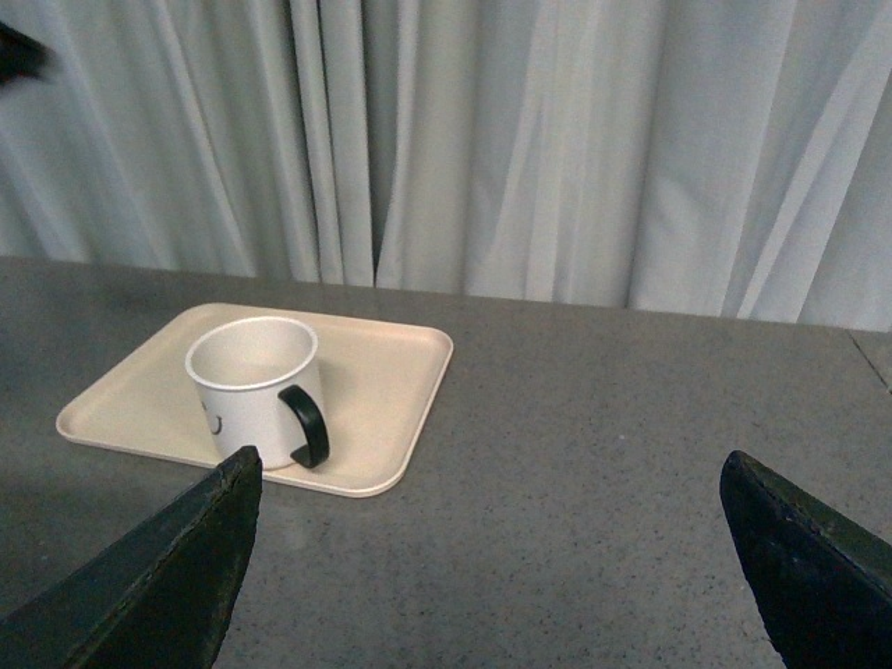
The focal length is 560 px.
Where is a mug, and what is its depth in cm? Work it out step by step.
Pixel: (252, 368)
Edges: (248, 317), (263, 467)
Apparent size = sqrt((263 - 248)^2 + (467 - 317)^2) = 151 px
Physical size: about 12.0 cm
Distance from the camera = focal length * physical size / apparent size = 560 * 12.0 / 151 = 44.5 cm
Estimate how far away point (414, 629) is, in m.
0.32
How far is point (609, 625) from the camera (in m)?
0.32
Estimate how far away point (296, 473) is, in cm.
42.5
